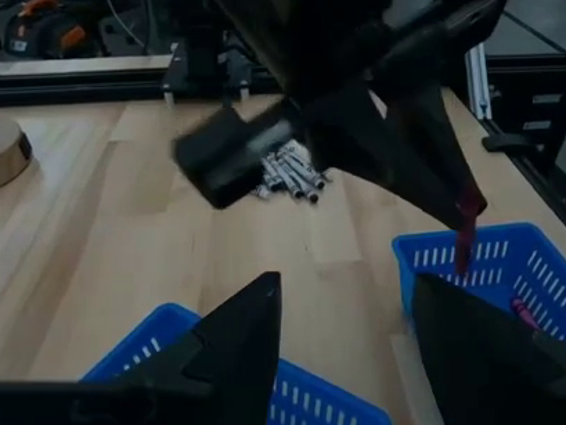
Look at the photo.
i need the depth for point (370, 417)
21.6 cm, roughly.
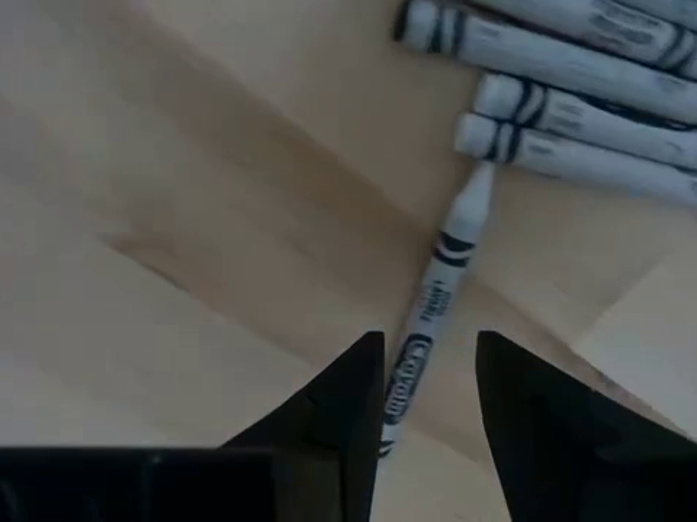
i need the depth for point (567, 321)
12.0 cm, roughly.
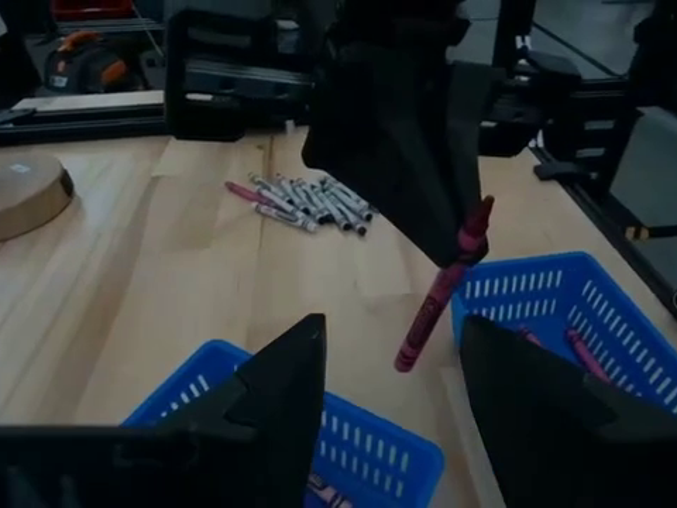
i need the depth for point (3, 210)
45.9 cm, roughly.
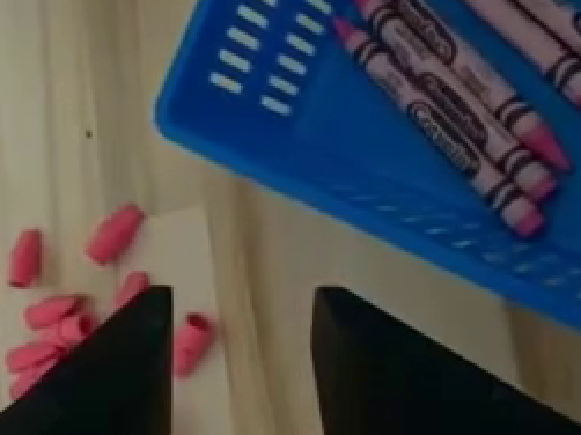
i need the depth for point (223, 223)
26.4 cm, roughly.
